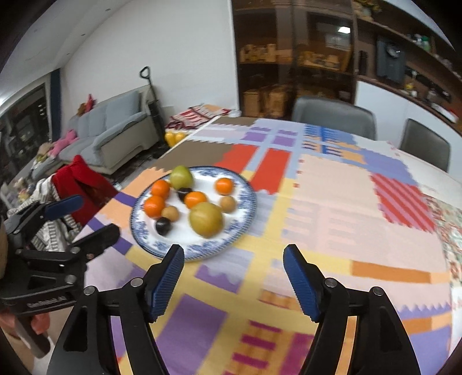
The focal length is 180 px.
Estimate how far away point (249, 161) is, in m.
0.404
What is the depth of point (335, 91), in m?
0.967
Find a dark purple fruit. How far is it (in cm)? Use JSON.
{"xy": [162, 224], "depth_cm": 24.6}
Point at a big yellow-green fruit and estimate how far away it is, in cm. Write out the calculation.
Pixel: (206, 216)
Endpoints: (198, 203), (214, 234)
Apparent size = √((214 - 198)² + (234 - 203)²) = 35 px
True size ≈ 4.7 cm
Distance = focal length · true size / apparent size = 180 · 4.7 / 35 = 24.2 cm
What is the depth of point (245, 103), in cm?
126.8
